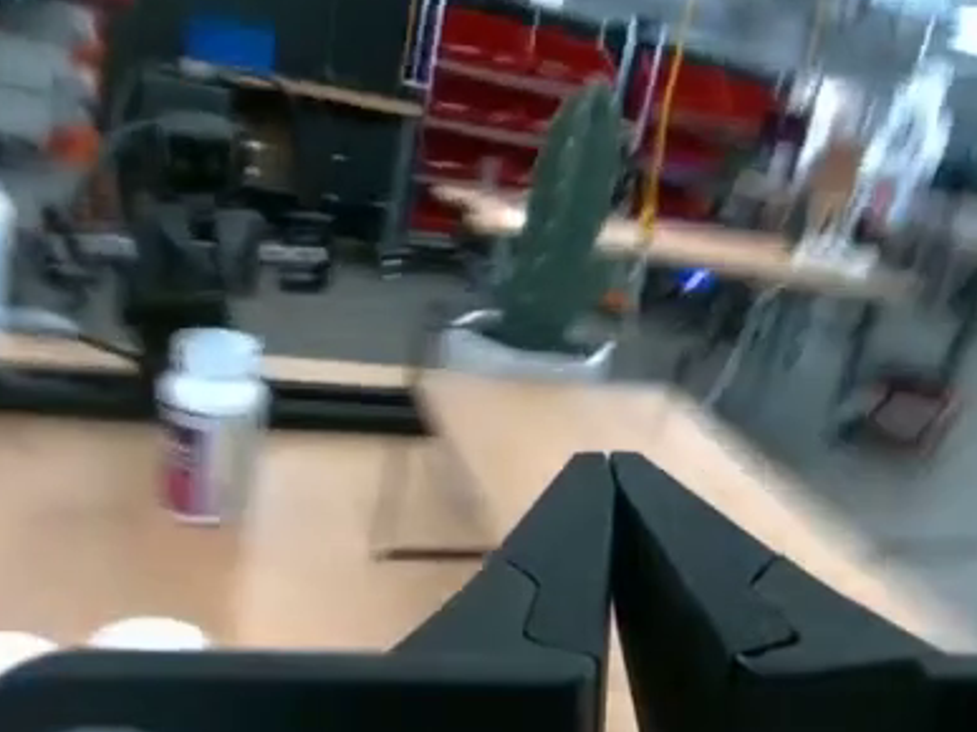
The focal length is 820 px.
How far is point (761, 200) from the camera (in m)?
4.133
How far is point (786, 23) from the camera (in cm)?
428.0
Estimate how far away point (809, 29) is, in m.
4.292
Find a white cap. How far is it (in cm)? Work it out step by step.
Pixel: (210, 352)
Endpoints: (172, 353), (261, 353)
Span in the image = 261 - 172 = 89 px
Actual span ~ 5.8 cm
Distance = focal length * actual span / span in the image = 820 * 5.8 / 89 = 53.4 cm
